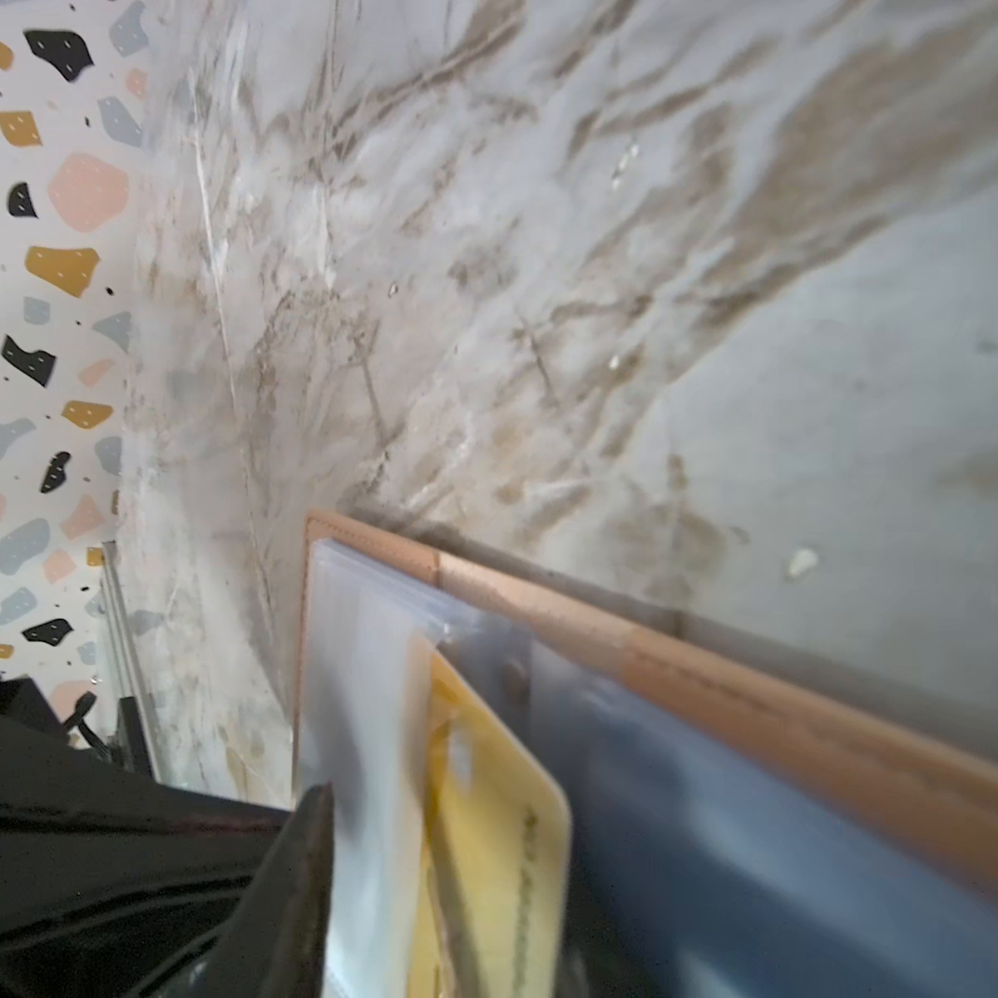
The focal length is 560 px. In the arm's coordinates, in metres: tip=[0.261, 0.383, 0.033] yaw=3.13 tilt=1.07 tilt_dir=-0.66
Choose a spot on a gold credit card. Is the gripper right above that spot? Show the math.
Gold credit card: at (496, 843)
Spot straight below the gripper: (448, 807)
Gap right in the image ≈ 0.013 m
Gap up in the image ≈ -0.001 m
Image right, in the arm's axes = (cos(yaw), sin(yaw)) = (cos(3.13), sin(3.13)) = (-1.000, 0.012)
Image up, in the arm's axes = (-sin(yaw), cos(yaw)) = (-0.012, -1.000)
Move = gap right × image right + gap up × image up = 0.013 × (-1.000, 0.012) + (-0.001) × (-0.012, -1.000) = (-0.013, 0.001) m
Goal = tip + move = (0.261, 0.383) + (-0.013, 0.001) = (0.248, 0.384) m
Distance to move = √((-0.013)² + 0.001²) = 0.013 m
Lined up (within 0.02 m)? 0.013 < 0.02, so yes
